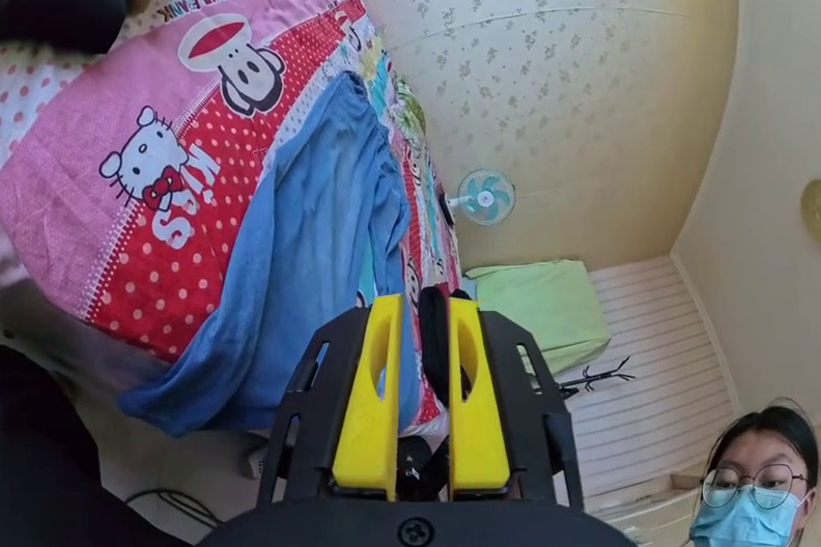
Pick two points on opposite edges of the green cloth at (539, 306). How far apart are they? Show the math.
Actual span: about 99.2 cm
Edges: (523, 265), (564, 370)
Span in the image = sqrt((564 - 523)^2 + (370 - 265)^2) = 113 px
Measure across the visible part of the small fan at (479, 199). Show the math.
Actual span: about 34.1 cm
Edges: (474, 222), (486, 169)
Span in the image = sqrt((486 - 474)^2 + (222 - 169)^2) = 54 px
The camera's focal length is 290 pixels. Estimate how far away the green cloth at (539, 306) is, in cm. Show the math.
Distance = focal length * actual span / span in the image = 290 * 99.2 / 113 = 254.6 cm
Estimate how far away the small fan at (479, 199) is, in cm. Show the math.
Distance = focal length * actual span / span in the image = 290 * 34.1 / 54 = 183.1 cm
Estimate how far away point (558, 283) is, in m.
2.482
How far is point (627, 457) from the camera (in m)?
1.995
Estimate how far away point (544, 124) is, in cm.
156.1
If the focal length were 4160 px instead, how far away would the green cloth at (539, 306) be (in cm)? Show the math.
Distance = focal length * actual span / span in the image = 4160 * 99.2 / 113 = 3652.0 cm
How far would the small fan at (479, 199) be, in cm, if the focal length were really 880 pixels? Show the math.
Distance = focal length * actual span / span in the image = 880 * 34.1 / 54 = 555.7 cm
